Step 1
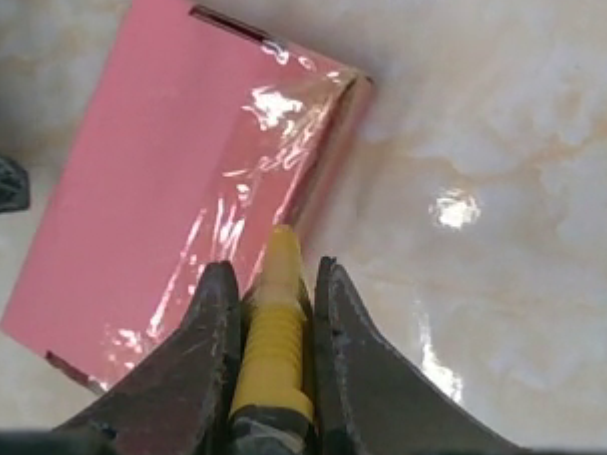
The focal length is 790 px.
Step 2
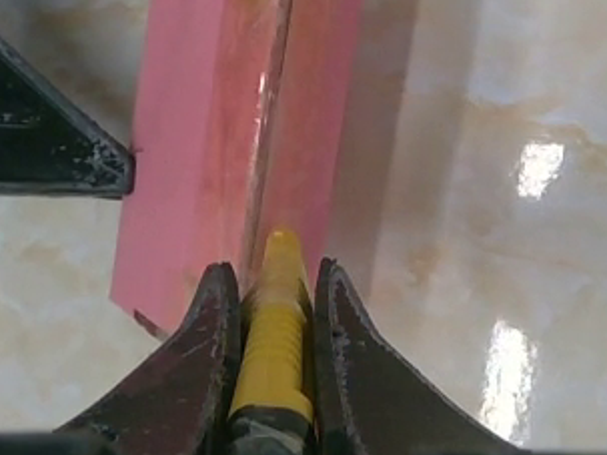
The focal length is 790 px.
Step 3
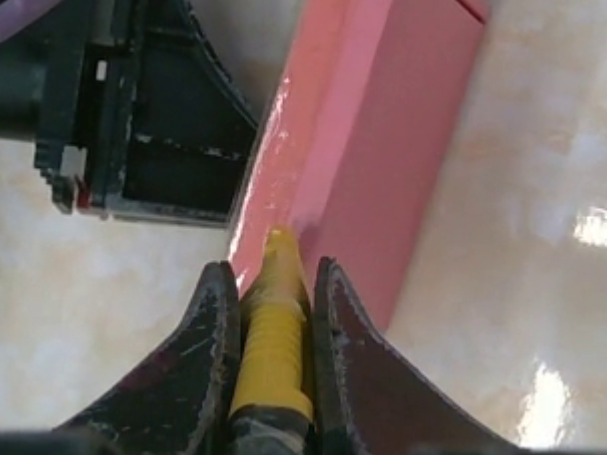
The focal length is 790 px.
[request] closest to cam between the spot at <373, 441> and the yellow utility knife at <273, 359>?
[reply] spot at <373, 441>
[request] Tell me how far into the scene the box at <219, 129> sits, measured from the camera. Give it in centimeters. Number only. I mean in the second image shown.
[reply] 21.5
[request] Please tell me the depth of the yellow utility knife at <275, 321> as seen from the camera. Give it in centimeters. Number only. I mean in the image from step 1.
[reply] 11.9
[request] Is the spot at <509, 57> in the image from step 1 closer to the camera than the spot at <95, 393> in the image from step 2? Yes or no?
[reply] yes
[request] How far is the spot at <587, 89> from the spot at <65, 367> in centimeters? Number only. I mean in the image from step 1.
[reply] 18.7
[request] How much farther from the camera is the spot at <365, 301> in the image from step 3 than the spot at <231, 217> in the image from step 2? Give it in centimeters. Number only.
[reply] 4.5
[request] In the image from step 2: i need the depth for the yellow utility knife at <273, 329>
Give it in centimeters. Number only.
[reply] 11.6
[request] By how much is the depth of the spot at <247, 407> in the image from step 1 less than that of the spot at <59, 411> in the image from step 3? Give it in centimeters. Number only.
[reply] 26.2
